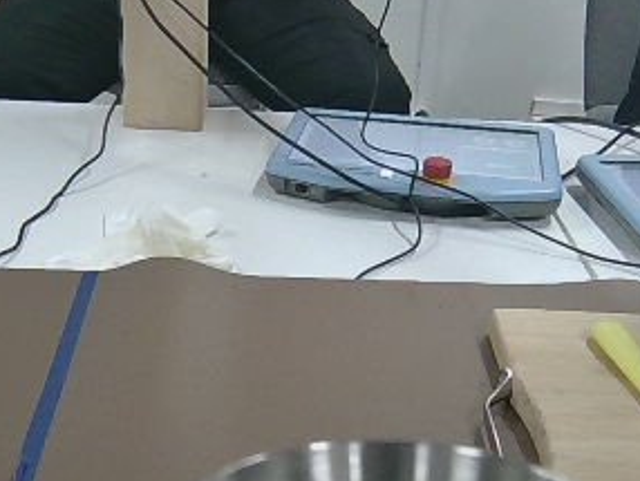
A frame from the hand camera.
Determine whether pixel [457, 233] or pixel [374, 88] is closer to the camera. Pixel [457, 233]
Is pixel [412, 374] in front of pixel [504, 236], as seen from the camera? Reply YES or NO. YES
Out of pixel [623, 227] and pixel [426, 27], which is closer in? Pixel [623, 227]
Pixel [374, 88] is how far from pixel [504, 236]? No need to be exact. About 45cm
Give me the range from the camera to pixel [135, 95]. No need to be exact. About 121cm
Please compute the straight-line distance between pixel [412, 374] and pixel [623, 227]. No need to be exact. About 51cm
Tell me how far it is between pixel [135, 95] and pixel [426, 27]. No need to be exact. About 140cm
